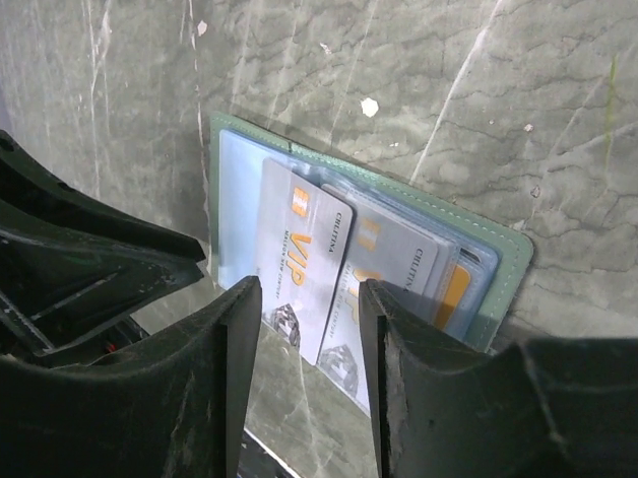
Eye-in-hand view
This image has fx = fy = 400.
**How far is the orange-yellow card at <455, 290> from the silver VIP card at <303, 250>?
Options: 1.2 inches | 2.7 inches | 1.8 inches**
2.7 inches

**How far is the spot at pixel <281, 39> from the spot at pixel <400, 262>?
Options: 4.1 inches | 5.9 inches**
4.1 inches

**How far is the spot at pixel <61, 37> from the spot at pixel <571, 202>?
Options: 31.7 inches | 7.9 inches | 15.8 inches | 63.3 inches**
15.8 inches

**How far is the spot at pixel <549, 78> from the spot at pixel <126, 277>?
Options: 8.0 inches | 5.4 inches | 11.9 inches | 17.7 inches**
8.0 inches

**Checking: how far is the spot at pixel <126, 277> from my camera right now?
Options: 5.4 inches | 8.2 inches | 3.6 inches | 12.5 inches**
8.2 inches

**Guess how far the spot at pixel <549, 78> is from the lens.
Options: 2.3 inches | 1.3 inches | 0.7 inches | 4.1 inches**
4.1 inches

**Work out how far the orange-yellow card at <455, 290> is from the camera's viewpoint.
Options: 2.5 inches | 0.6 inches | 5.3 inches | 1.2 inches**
5.3 inches

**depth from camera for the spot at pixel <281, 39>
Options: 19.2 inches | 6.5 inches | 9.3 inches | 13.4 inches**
6.5 inches

